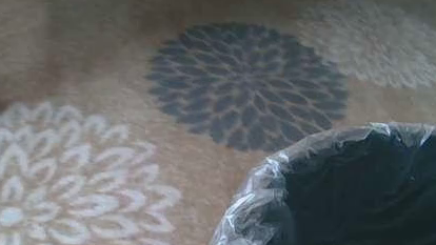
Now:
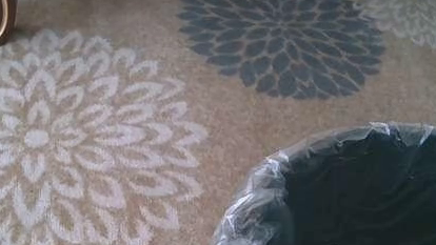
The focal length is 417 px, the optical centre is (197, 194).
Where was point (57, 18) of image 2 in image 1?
[27, 90]
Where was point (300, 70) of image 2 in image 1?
[268, 122]
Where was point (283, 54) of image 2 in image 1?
[251, 106]
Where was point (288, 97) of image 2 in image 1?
[257, 150]
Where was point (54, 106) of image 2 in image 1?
[27, 181]
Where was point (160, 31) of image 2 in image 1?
[129, 94]
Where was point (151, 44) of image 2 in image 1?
[120, 109]
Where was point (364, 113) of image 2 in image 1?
hidden
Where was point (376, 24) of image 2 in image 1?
[338, 69]
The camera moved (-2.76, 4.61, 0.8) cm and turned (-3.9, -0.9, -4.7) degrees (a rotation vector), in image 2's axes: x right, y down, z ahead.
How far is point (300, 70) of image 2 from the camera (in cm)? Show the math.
In image 1: (268, 122)
Lens distortion: small
Without the rotation = (268, 122) rotated by (3.9, 0.9, 4.7) degrees = (283, 99)
Shift in y = 99 − 70 = 29 px
Pixels from centre = 99 − 194 = -95 px
Depth = (focal length × move down − pixels from centre × move ahead) / shift = (417 × 4.61 − (-95) × 0.8) / 29 = (1922.37 − (-76)) / 29 = 1998.37 / 29 = 68.9 cm
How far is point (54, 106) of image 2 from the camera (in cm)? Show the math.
In image 1: (27, 181)
Lens distortion: small
Without the rotation = (27, 181) rotated by (3.9, 0.9, 4.7) degrees = (36, 139)
Shift in y = 139 − 106 = 33 px
Pixels from centre = 139 − 194 = -55 px
Depth = (focal length × move down − pixels from centre × move ahead) / shift = (417 × 4.61 − (-55) × 0.8) / 33 = (1922.37 − (-44)) / 33 = 1966.37 / 33 = 59.6 cm
